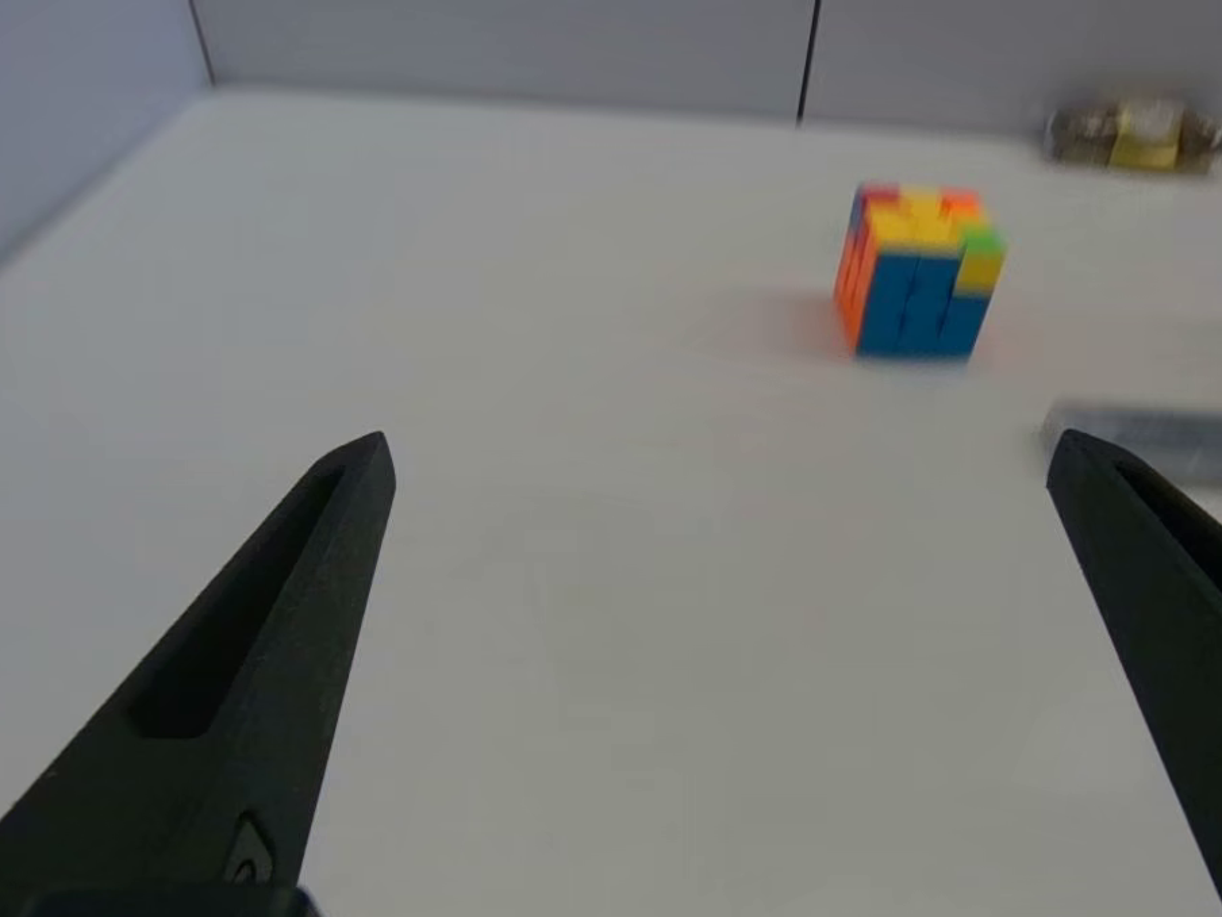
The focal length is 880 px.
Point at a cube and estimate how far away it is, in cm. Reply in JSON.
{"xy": [921, 254], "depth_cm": 36.4}
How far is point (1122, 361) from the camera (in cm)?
41.1
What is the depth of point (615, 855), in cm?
22.6
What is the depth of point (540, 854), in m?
0.225
